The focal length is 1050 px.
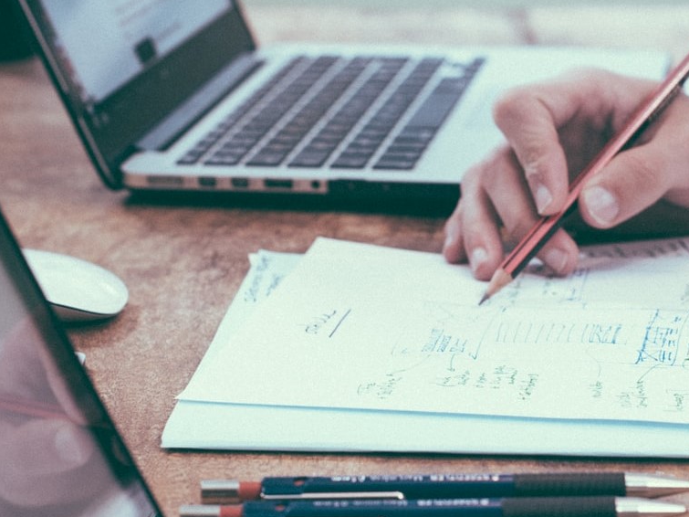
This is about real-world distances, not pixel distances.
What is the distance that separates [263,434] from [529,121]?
0.83 ft

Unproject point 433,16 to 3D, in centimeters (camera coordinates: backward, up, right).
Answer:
(-123, 28, 11)

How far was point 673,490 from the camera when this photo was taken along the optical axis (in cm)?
39

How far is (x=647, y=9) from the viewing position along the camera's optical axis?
3.95 feet

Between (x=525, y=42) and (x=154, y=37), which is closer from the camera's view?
(x=154, y=37)

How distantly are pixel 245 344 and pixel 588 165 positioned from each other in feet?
0.84

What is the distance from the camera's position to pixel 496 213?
632 mm

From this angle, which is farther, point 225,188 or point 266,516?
point 225,188

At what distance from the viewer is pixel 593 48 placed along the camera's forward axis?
103cm

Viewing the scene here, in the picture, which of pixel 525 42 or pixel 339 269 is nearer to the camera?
pixel 339 269

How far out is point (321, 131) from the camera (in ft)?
2.59

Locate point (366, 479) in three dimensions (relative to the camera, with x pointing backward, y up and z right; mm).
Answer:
(-411, -86, 9)

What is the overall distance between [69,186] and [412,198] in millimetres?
269

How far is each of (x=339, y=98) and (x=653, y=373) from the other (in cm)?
46

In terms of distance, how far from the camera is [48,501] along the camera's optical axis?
0.35m

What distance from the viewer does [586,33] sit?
1132 mm

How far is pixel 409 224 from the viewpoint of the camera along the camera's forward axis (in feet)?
2.29

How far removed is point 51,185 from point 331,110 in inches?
8.5

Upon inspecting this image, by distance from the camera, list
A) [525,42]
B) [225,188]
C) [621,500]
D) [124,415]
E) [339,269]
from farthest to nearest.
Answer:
1. [525,42]
2. [225,188]
3. [339,269]
4. [124,415]
5. [621,500]

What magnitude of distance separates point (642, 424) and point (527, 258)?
0.53ft

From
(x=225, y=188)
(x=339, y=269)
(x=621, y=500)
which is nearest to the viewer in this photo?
(x=621, y=500)

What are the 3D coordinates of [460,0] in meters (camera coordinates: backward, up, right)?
(-1.94, 0.48, 0.22)

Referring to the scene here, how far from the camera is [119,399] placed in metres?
0.52
